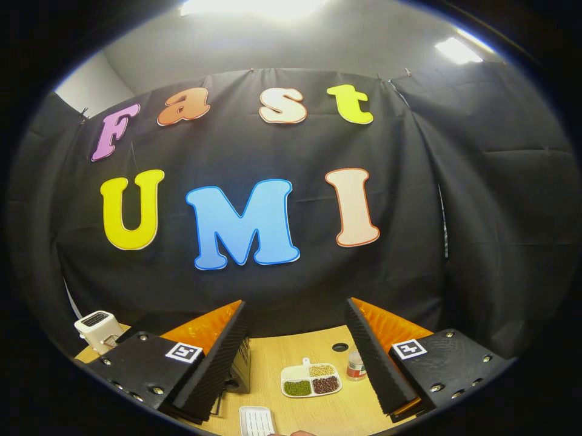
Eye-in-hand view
Q1. how far the spot at [224, 175] from the spot at [240, 106]
I need it in inches.
A1. Approx. 13 inches

Q2. What depth does the camera see the spot at [351, 261] at (inches)?
A2. Approx. 24 inches

Q3. Please estimate how far the spot at [333, 144] lies from the spot at [385, 259]. I need it in inches.
A3. Approx. 20 inches

Q4. Estimate the distance from the camera to the spot at [224, 175]. I need it in inches.
A4. Approx. 23 inches

Q5. Quick one: depth of the spot at [240, 106] (inches)?
A5. Approx. 24 inches

